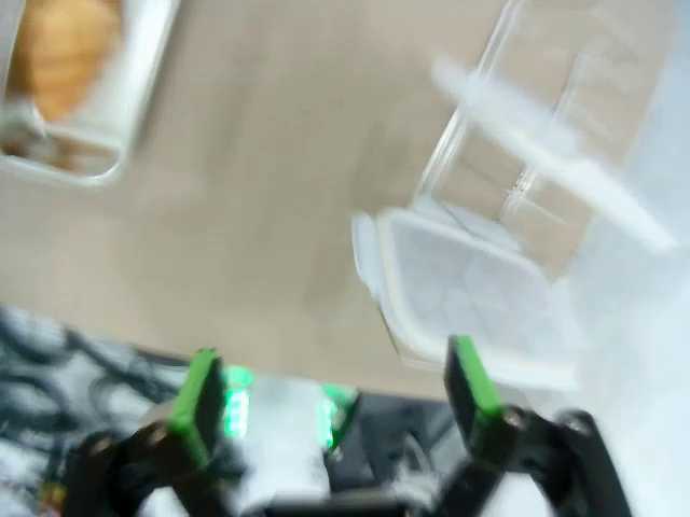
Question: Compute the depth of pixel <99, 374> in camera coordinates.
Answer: Estimated at 54.7 cm.

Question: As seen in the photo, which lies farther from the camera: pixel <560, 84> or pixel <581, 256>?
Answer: Pixel <581, 256> lies farther out.

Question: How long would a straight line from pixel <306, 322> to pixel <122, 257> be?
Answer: Best guess: 18.8 cm.

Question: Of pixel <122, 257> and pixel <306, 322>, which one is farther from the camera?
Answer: The farther one is pixel <306, 322>.

